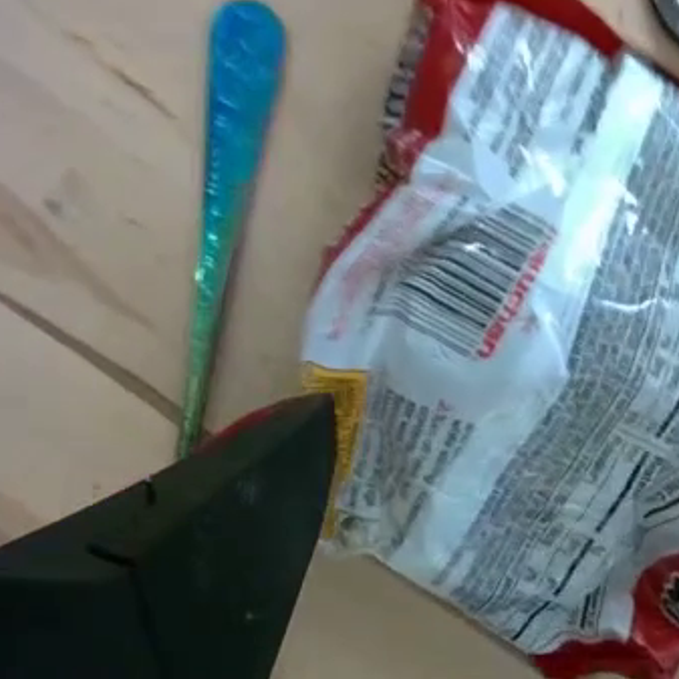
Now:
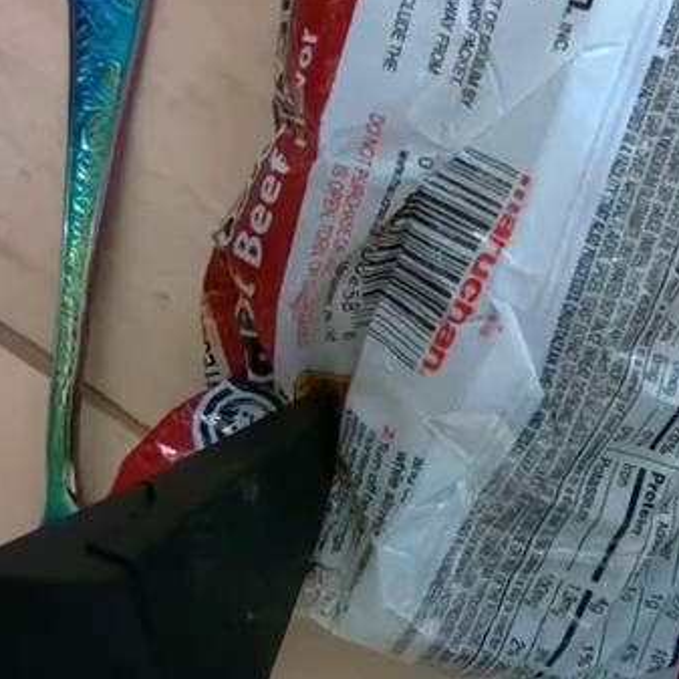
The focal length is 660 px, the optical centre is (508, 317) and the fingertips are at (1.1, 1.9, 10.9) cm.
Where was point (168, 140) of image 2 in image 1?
[272, 239]
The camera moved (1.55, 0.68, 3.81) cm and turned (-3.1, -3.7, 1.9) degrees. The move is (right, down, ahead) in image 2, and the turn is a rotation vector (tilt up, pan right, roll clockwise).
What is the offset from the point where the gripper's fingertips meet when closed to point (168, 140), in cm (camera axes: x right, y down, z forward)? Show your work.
Match in image 1: (272, 239)
Lens distortion: small
Corrected for the turn = (272, 239) rotated by (3.1, 3.7, -1.9) degrees = (314, 212)
Disparity in x = 314 - 168 = 146 px
Pixels from centre = 314 - 508 = -194 px
Depth = (focal length * move right - pixels from centre * move ahead) / disparity = (660 * 1.55 - (-194) * 3.81) / 146 = (1023 - (-739.14)) / 146 = 1762.14 / 146 = 12.1 cm
Right of the camera = (x - centre x) * depth / focal length = (168 - 508) * 12.1 / 660 = -6.2 cm
Down from the camera = (y - centre y) * depth / focal length = (140 - 317) * 12.1 / 660 = -3.2 cm
Offset = (right, down, depth) - fingertips = (-6.2, -3.2, 12.1) - (1.1, 1.9, 10.9) = (-7.3, -5.1, 1.2) cm
Is that point where the fingertips would close? no
